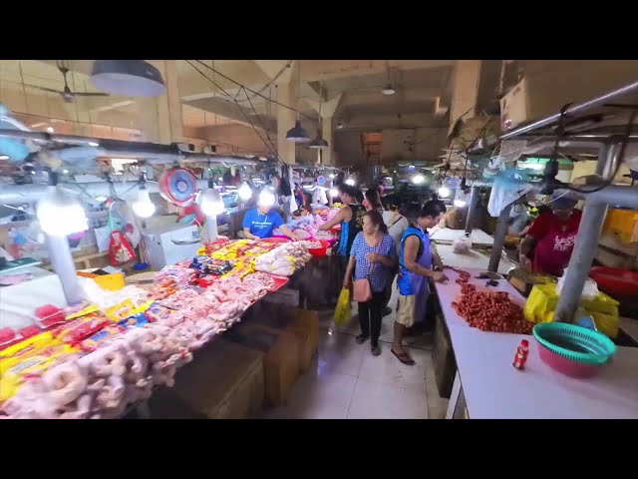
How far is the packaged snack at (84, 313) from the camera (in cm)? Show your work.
Edge pixels: (65, 317), (99, 308)
Real size ~ 34.3 cm
Apparent size = sqrt((99 - 65)**2 + (317 - 308)**2) = 35 px
Focal length ~ 270 px
Distance = focal length * real size / apparent size = 270 * 34.3 / 35 = 264.6 cm
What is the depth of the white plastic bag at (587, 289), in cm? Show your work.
Edge pixels: (556, 284), (599, 292)
Real size ~ 37.7 cm
Apparent size = sqrt((599 - 556)**2 + (292 - 284)**2) = 44 px
Distance = focal length * real size / apparent size = 270 * 37.7 / 44 = 231.3 cm
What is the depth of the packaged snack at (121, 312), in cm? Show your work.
Edge pixels: (106, 317), (134, 303)
Real size ~ 32.7 cm
Apparent size = sqrt((134 - 106)**2 + (317 - 303)**2) = 31 px
Distance = focal length * real size / apparent size = 270 * 32.7 / 31 = 284.8 cm
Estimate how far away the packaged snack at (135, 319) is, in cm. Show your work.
Edge pixels: (118, 325), (146, 316)
Real size ~ 28.7 cm
Apparent size = sqrt((146 - 118)**2 + (325 - 316)**2) = 29 px
Distance = focal length * real size / apparent size = 270 * 28.7 / 29 = 267.2 cm
